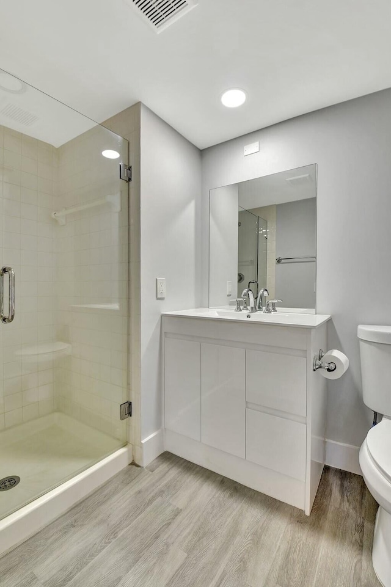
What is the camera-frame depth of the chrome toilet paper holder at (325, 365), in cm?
138.5
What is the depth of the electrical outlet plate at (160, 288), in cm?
180.7
